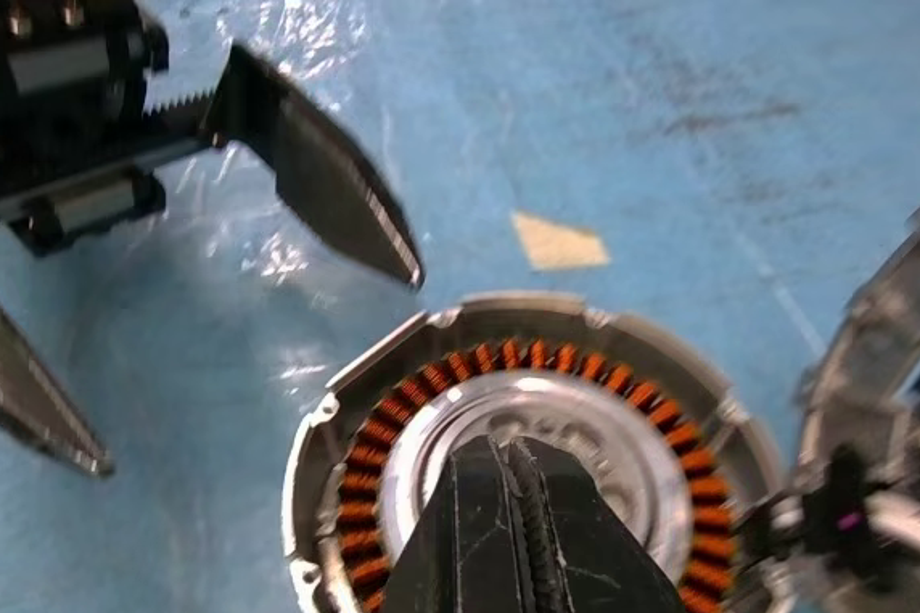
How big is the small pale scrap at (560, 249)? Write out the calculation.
True span ≈ 2.9 cm
Edge pixels: (519, 238), (608, 262)
Span in pixels = √((608 − 519)² + (262 − 238)²) = 92 px
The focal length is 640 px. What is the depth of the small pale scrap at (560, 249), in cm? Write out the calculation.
Distance from the camera = focal length × true span / span in pixels = 640 × 2.9 / 92 = 20.2 cm
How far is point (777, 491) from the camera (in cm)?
11.7
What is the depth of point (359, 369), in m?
0.126
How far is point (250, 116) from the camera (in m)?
0.164
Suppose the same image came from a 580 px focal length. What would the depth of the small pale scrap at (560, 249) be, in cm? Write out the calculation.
Distance from the camera = focal length × true span / span in pixels = 580 × 2.9 / 92 = 18.3 cm
